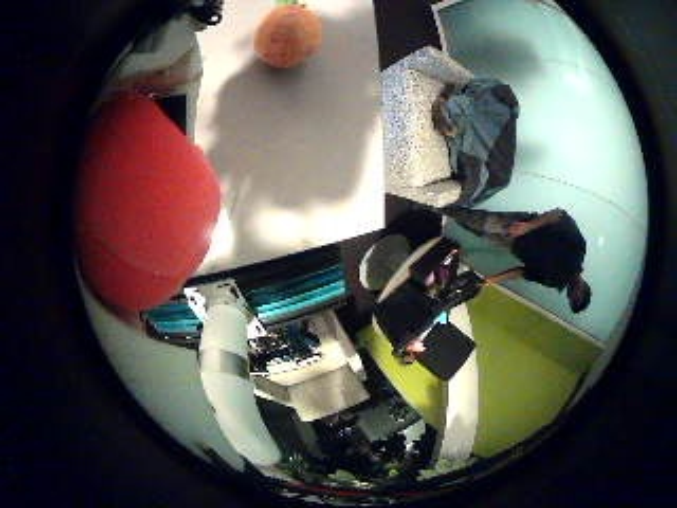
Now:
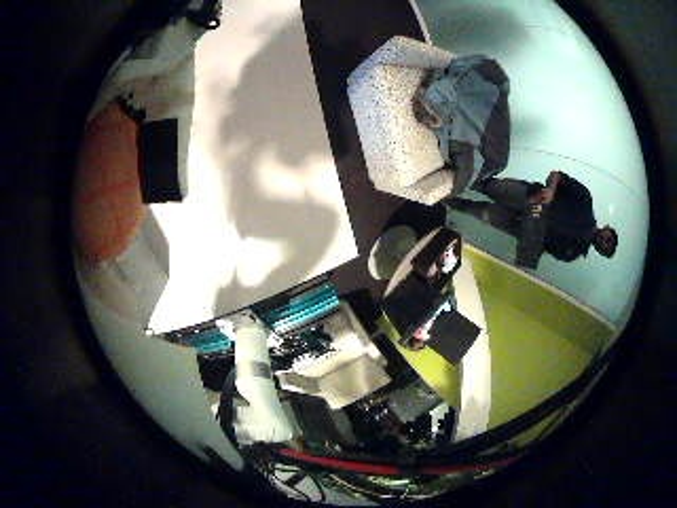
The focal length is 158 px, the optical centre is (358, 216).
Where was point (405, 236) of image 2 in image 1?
[400, 245]
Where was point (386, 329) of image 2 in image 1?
[367, 343]
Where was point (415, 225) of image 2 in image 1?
[412, 236]
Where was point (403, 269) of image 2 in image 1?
[401, 274]
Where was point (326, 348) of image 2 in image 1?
[312, 351]
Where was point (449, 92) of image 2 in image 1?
[466, 106]
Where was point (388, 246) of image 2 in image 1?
[381, 255]
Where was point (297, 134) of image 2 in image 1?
[354, 77]
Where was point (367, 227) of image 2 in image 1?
hidden
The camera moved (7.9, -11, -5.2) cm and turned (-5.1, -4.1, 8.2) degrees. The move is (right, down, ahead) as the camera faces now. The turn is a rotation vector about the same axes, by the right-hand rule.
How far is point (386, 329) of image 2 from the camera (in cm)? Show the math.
Same point in image 1: (367, 343)
Lens distortion: too large to triangulate
Depth by eye ≈ 173.2 cm
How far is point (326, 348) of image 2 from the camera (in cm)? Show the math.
Same point in image 1: (312, 351)
Lens distortion: too large to triangulate
Depth by eye ≈ 57.7 cm
